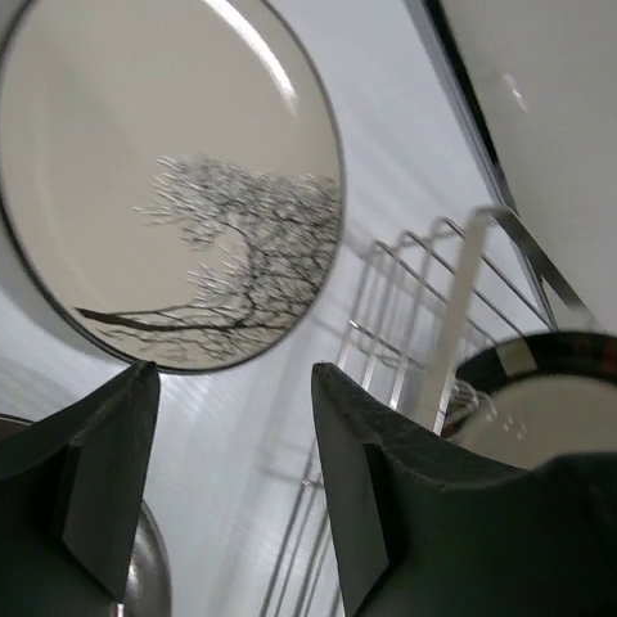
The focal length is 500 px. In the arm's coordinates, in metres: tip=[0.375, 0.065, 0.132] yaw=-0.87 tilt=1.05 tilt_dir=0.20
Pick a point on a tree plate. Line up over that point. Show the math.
Tree plate: pixel (166, 180)
Spot straight below the gripper: (79, 345)
Error right in the image ≈ 0.047 m
Error up in the image ≈ 0.086 m
Image right, in the arm's axes = (cos(yaw), sin(yaw)) = (cos(-0.87), sin(-0.87)) = (0.645, -0.764)
Image up, in the arm's axes = (-sin(yaw), cos(yaw)) = (0.764, 0.645)
Move = error right × image right + error up × image up = 0.047 × (0.645, -0.764) + 0.086 × (0.764, 0.645) = (0.096, 0.020) m
New position = tip + move = (0.375, 0.065) + (0.096, 0.020) = (0.471, 0.085) m
Distance to move = √(0.096² + 0.020²) = 0.098 m
Lined up already (within 0.02 m)? 0.098 ≥ 0.02, so no
